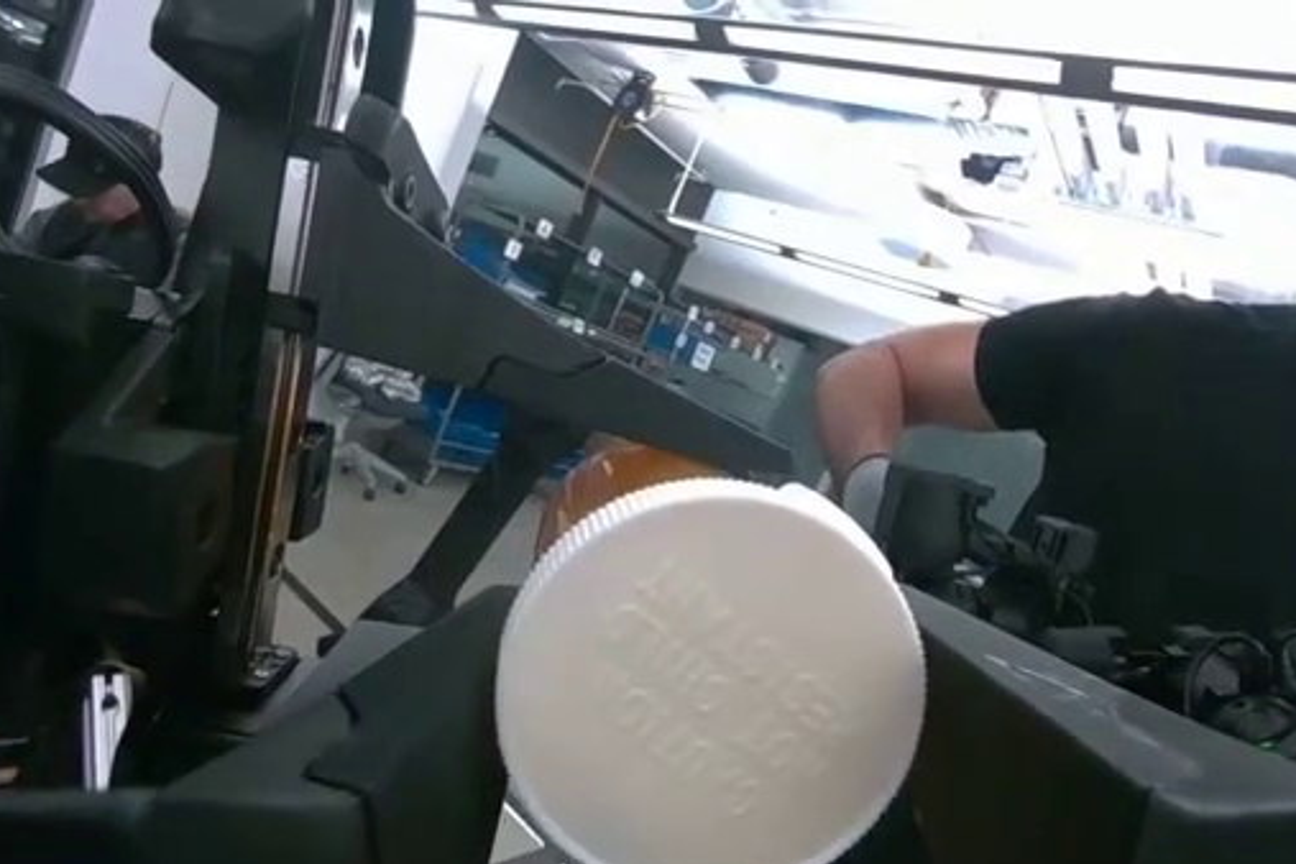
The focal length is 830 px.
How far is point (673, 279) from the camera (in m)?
5.186
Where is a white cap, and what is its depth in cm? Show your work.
Location: (709, 691)
Edge pixels: (559, 539), (858, 837)
Size in the image = sqrt((858 - 559)^2 + (837 - 539)^2) = 422 px
Actual size: about 4.7 cm
Distance from the camera = focal length * actual size / size in the image = 830 * 4.7 / 422 = 9.2 cm
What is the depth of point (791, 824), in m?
0.091
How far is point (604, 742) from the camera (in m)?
0.089
